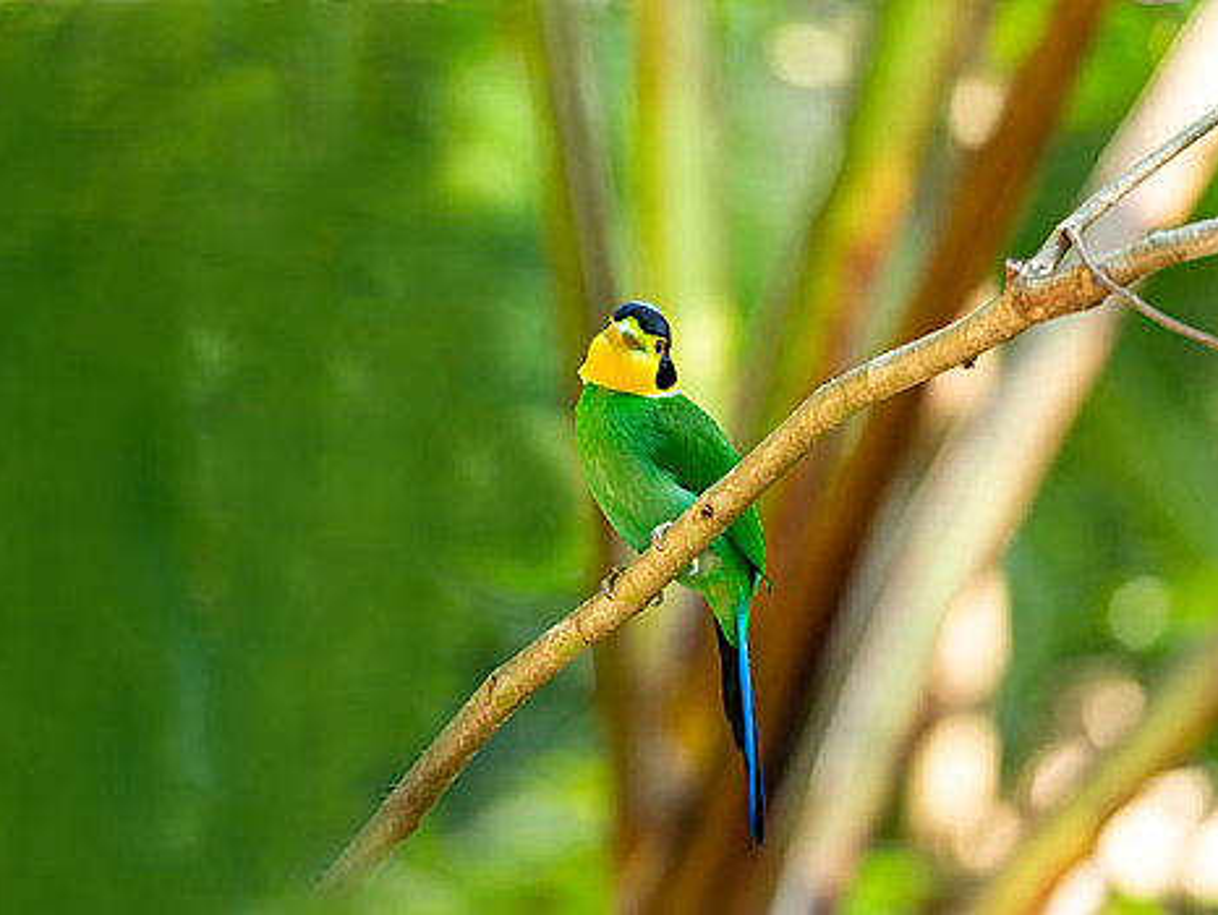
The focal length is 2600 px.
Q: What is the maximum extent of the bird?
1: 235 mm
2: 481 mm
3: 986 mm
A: 1
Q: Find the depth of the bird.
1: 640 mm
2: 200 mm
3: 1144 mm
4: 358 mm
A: 3
